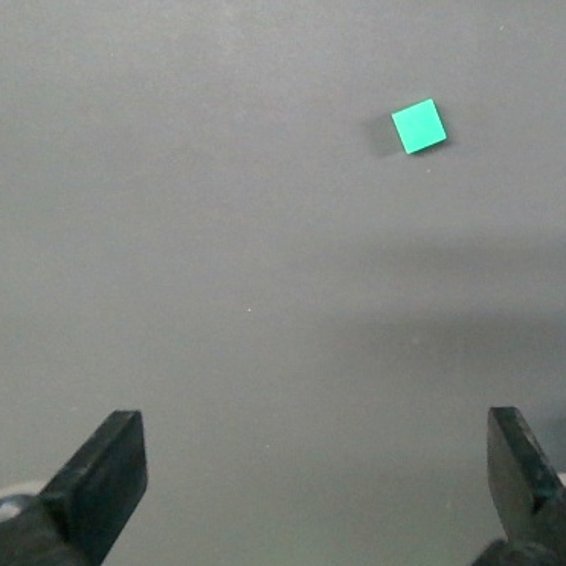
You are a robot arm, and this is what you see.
In this camera frame, is the green cube above or below where the gripper is pointing, i.e. should it move up or down? Reply in plain English.
Answer:
Go up.
If the gripper moves 0.18 m in the direction it points, is it still short of the green cube, or not? True or false?
Answer:
true
What's the lateral misalignment of the green cube relative to the jaws? Round it. Reply in plain English.
Answer:
Close to 0.07 m right.
